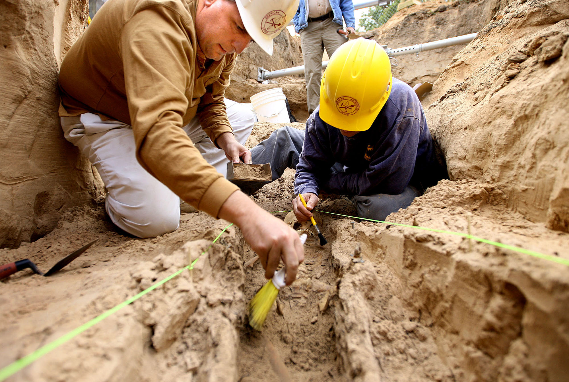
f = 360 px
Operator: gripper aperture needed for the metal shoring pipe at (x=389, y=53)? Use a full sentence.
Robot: The metal shoring pipe at (x=389, y=53) measures 51 millimetres across.
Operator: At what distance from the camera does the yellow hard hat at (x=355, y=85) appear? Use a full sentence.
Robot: The yellow hard hat at (x=355, y=85) has a depth from the camera of 925 millimetres.
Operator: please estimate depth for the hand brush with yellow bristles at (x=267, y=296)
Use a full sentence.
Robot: The estimated depth of the hand brush with yellow bristles at (x=267, y=296) from the camera is 726 millimetres.
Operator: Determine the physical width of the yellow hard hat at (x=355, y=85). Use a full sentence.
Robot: The yellow hard hat at (x=355, y=85) measures 243 millimetres across.
